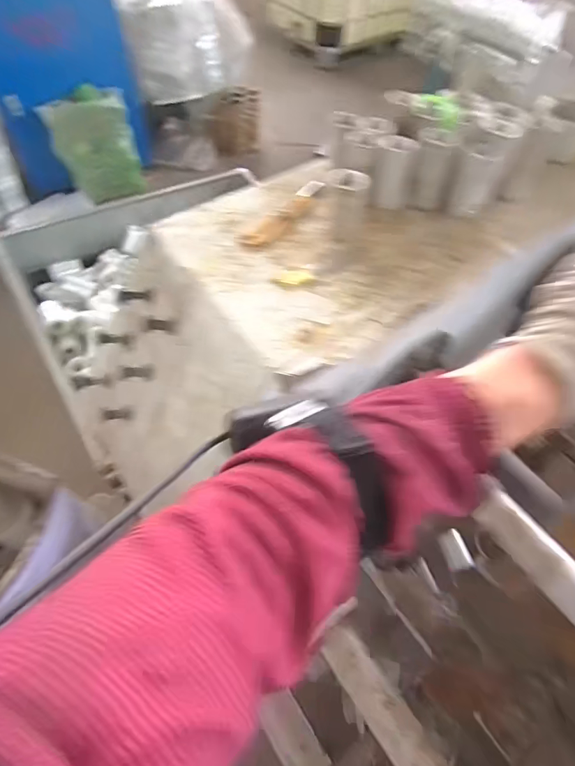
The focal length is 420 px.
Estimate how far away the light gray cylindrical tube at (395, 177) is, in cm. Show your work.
Edges: (401, 136), (383, 209)
Physical size parallel to the image plane ≈ 10.4 cm
Size in the image = sqrt((401 - 383)^2 + (209 - 136)^2) = 75 px
Depth = focal length * physical size / size in the image = 420 * 10.4 / 75 = 58.2 cm
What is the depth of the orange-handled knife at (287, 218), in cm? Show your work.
Edges: (243, 246), (324, 183)
Physical size parallel to the image plane ≈ 14.4 cm
Size in the image = sqrt((324 - 243)^2 + (246 - 183)^2) = 103 px
Depth = focal length * physical size / size in the image = 420 * 14.4 / 103 = 58.7 cm
